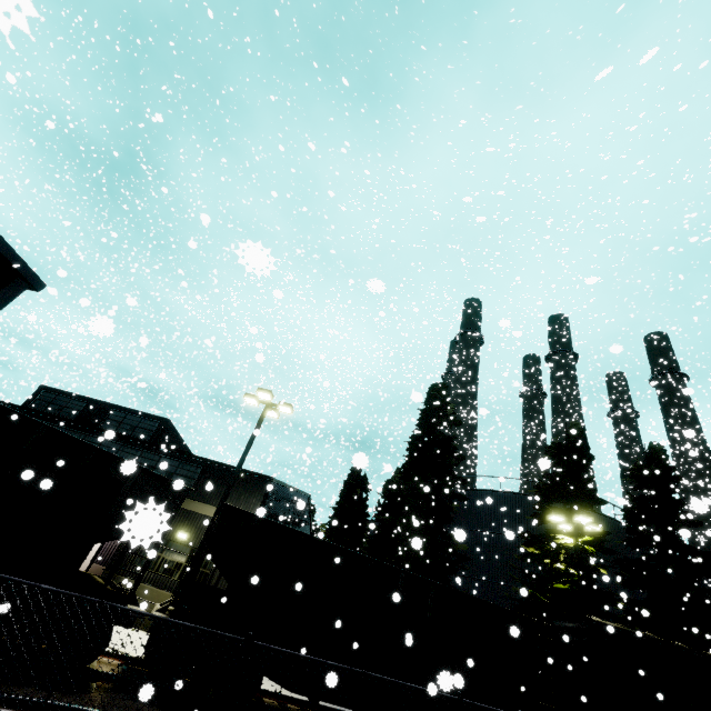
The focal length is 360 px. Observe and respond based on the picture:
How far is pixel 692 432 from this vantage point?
6098mm

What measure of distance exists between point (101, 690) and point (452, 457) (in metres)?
23.2

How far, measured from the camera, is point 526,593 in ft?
25.9

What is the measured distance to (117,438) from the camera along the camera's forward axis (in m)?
21.1

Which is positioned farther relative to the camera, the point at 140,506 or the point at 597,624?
the point at 597,624

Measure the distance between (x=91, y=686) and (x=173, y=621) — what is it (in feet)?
19.8

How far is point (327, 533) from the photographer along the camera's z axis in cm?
1938

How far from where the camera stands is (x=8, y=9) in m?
0.69

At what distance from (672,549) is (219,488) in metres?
25.8

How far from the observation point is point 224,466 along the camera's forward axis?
20000 mm

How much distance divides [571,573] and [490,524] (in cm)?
694

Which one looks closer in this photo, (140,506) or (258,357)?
(140,506)

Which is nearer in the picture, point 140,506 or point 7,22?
point 7,22

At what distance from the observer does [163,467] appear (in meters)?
4.39

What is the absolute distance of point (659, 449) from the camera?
22875 mm

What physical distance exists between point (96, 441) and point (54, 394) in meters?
9.04

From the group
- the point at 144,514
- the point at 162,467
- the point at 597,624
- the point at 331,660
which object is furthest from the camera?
the point at 597,624

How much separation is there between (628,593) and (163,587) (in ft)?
91.8

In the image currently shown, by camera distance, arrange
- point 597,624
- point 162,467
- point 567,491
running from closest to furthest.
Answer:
point 162,467 → point 597,624 → point 567,491

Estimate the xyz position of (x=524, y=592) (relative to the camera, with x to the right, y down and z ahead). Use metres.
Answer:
(3.77, 5.27, 7.91)

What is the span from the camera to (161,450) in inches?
814

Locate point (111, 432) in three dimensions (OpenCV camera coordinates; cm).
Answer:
(-418, 132, 609)

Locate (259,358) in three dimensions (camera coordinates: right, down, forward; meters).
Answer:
(-1.59, 0.05, 5.89)
